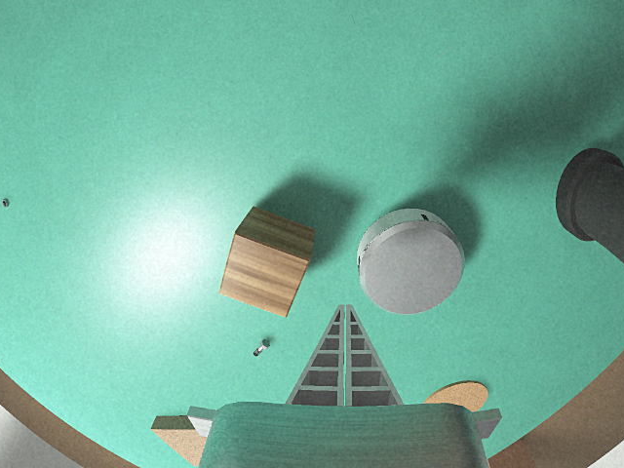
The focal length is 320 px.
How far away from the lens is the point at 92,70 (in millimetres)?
216

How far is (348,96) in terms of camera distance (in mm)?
218

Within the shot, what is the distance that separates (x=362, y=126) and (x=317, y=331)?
7.68 inches

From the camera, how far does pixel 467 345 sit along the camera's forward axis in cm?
30.6

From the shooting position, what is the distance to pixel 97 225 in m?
0.277

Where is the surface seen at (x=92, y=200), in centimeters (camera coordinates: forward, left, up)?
(26.6, 21.8, 3.3)

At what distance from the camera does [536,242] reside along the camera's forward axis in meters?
0.252

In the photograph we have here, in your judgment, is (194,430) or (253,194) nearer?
(253,194)

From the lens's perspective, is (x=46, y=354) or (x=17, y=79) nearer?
(x=17, y=79)

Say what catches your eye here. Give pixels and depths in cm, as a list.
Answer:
- coaster (461, 395): 33.6 cm
- block (267, 261): 21.5 cm
- can (409, 261): 22.9 cm
- bolt (261, 347): 30.8 cm
- box (180, 436): 37.8 cm

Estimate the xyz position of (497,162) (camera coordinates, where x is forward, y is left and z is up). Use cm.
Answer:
(22.7, -15.1, 5.9)

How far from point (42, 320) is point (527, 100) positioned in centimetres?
64.2

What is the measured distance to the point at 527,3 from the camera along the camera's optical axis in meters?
0.168

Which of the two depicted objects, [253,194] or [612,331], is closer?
[253,194]

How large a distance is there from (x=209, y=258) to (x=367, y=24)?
0.765 feet

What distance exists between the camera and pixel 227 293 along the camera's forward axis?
0.229 metres

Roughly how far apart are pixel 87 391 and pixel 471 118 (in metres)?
0.652

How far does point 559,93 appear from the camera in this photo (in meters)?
0.195
